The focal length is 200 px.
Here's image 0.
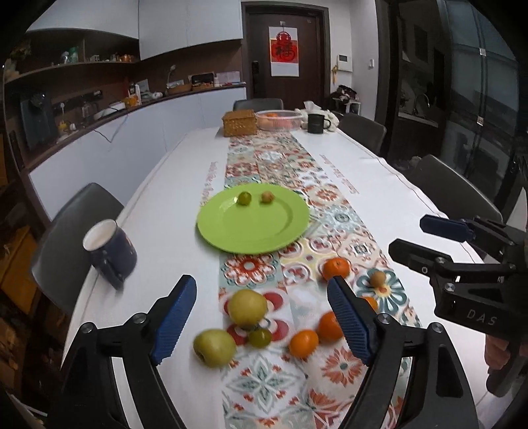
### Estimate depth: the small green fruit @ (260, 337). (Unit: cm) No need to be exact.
about 21 cm

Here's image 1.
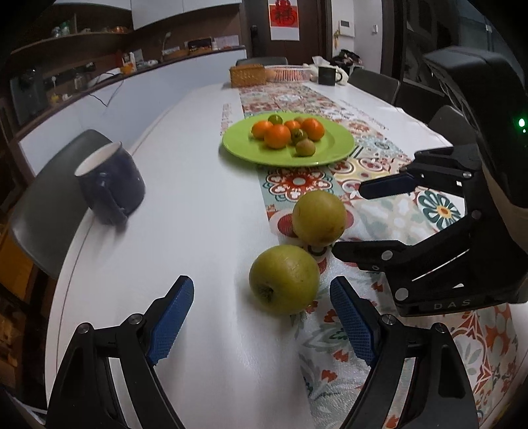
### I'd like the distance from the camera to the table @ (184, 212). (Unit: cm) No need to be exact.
about 23 cm

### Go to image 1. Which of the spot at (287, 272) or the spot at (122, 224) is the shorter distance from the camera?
the spot at (287, 272)

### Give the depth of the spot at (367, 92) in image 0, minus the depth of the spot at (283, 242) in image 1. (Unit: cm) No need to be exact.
136 cm

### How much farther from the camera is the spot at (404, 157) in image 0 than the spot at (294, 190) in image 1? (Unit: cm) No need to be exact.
158 cm

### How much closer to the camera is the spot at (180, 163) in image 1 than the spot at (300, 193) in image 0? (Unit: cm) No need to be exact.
17 cm

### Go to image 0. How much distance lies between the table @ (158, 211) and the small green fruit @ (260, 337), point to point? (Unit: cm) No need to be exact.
about 39 cm

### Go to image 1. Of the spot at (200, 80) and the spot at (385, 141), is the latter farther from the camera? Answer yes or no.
no

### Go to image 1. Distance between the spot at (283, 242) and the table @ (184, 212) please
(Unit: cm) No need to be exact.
about 12 cm

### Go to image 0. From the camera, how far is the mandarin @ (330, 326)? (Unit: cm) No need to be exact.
about 20 cm

